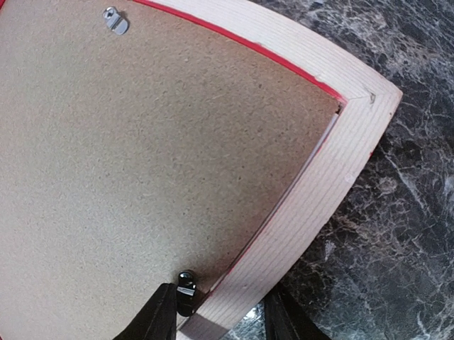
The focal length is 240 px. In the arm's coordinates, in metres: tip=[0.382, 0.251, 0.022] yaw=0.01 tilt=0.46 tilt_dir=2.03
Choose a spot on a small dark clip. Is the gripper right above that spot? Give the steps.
Small dark clip: pixel (185, 283)
Where the gripper would land: (221, 293)
Error right in the picture ≈ -0.015 m
Error up in the picture ≈ 0.004 m
Picture right, in the arm's axes = (cos(yaw), sin(yaw)) = (cos(0.01), sin(0.01)) = (1.000, 0.010)
Picture up, in the arm's axes = (-sin(yaw), cos(yaw)) = (-0.010, 1.000)
Move = error right × picture right + error up × picture up = -0.015 × (1.000, 0.010) + 0.004 × (-0.010, 1.000) = (-0.015, 0.004) m
Target = tip + move = (0.382, 0.251) + (-0.015, 0.004) = (0.367, 0.255) m
Length of the move = √((-0.015)² + 0.004²) = 0.016 m
Lined up (within 0.02 m)? 0.016 < 0.02, so yes
